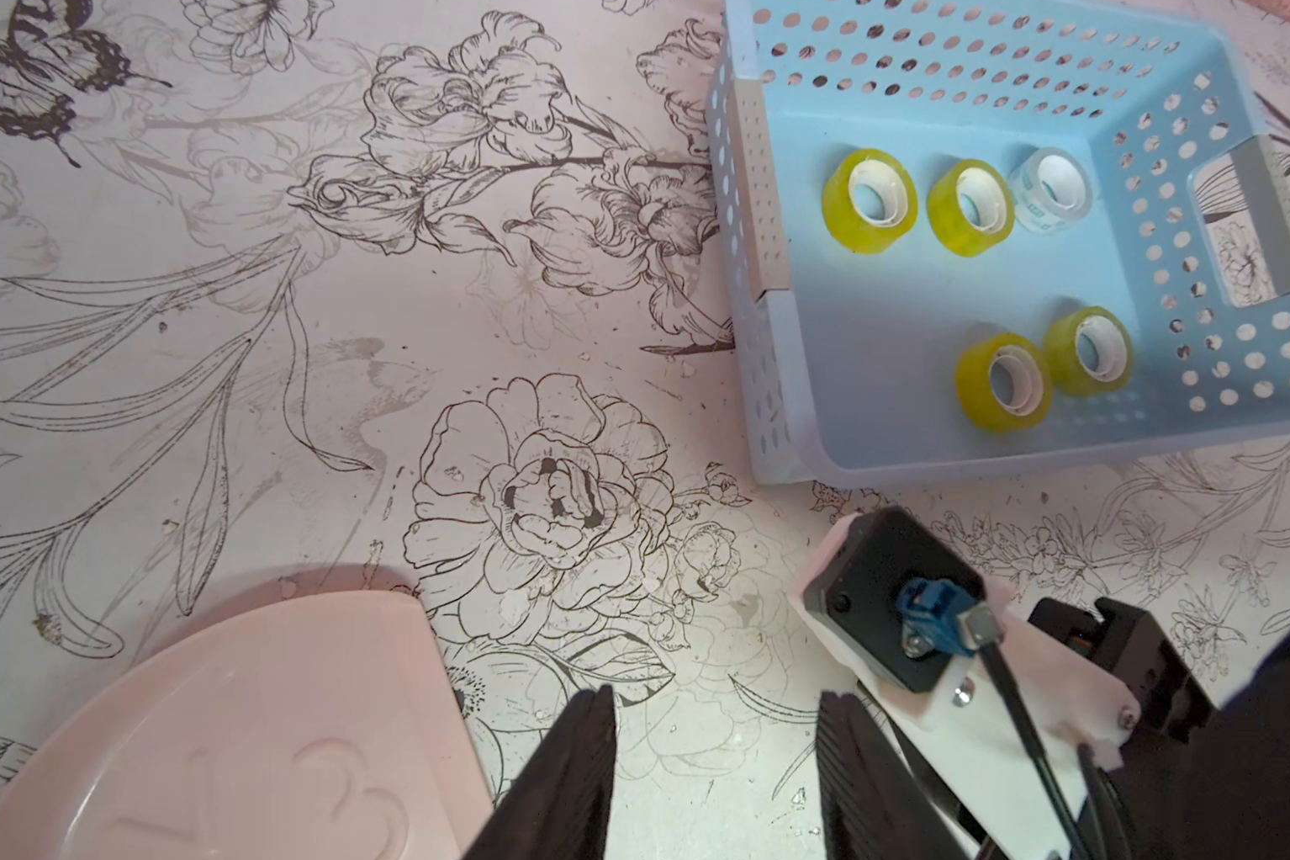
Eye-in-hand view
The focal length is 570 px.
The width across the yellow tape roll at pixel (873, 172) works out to 5.1 cm.
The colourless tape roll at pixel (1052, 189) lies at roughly 35.6 cm from the camera.
